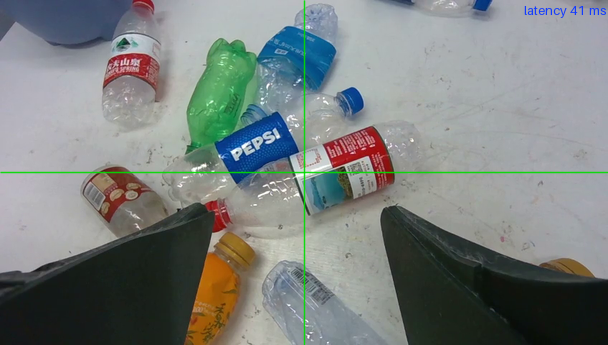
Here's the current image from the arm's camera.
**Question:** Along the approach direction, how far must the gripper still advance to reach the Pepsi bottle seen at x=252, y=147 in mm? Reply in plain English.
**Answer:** Approximately 144 millimeters.

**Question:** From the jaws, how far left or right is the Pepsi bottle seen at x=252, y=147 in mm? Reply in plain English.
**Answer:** 48 millimeters left, approximately.

